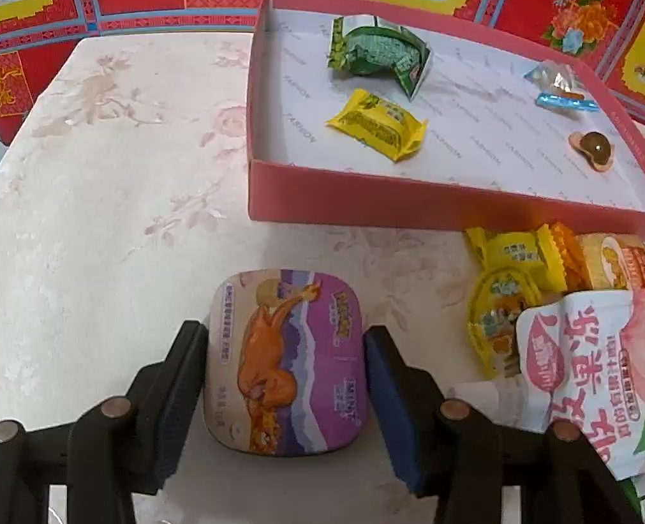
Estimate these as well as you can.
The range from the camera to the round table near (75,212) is 6 inches.
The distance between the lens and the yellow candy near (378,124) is 7 inches.
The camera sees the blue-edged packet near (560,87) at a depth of 9 inches.
